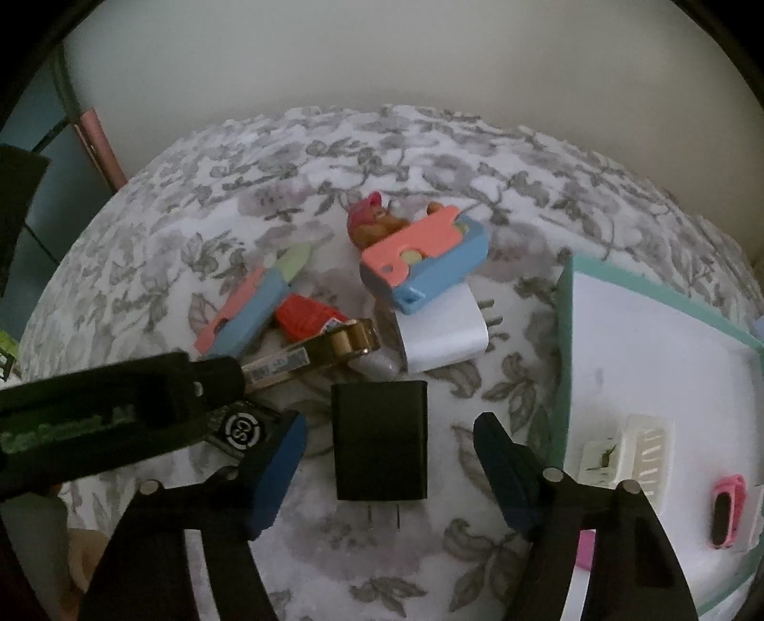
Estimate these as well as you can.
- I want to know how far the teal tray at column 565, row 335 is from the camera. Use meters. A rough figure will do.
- 0.14 meters
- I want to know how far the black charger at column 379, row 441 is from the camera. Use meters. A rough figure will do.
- 0.11 meters
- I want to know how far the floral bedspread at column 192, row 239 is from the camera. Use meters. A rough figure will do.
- 0.23 meters
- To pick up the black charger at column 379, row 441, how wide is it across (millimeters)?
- 39 millimeters
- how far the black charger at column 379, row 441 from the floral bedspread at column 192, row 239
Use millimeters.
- 263 millimeters
